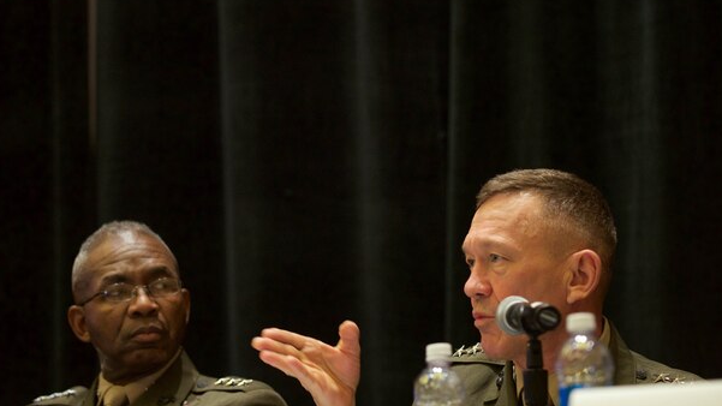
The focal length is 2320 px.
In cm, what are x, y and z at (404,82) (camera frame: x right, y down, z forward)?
(13, -37, 718)

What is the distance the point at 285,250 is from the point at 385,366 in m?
0.49

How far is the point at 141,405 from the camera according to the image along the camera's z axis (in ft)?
21.9

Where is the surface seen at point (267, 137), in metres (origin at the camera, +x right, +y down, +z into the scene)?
(-0.29, -0.20, 7.25)

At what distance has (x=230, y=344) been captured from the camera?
23.9ft

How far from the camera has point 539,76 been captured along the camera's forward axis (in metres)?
6.80

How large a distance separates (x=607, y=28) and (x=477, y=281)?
1549mm

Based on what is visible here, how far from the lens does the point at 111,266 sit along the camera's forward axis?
276 inches

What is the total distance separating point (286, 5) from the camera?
24.1ft

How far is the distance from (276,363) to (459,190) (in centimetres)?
210

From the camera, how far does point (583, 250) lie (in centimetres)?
558

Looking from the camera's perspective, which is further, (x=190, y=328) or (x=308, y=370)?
(x=190, y=328)

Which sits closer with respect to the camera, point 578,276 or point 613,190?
point 578,276

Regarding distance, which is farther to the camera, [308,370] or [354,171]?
[354,171]

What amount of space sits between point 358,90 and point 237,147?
420 mm

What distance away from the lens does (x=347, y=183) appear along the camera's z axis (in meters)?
7.25

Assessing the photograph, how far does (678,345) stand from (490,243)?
1.08 m

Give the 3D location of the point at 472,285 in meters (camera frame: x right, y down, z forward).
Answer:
(0.26, 0.19, 5.46)

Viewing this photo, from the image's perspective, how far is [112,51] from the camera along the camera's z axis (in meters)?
7.69

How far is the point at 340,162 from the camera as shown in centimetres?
726

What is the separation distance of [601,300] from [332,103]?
1.87 m
